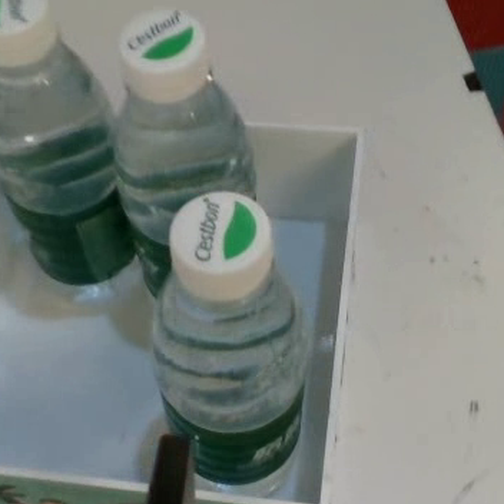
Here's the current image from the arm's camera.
[request] What's the minimum gripper opening that fits around the bottle cap at <219, 232>? Measure in centimetres. Just the number.
[reply] 3.2
[request] Distance from camera: which is greater, the box at <13, 397> or the bottle cap at <219, 232>?
[reply] box
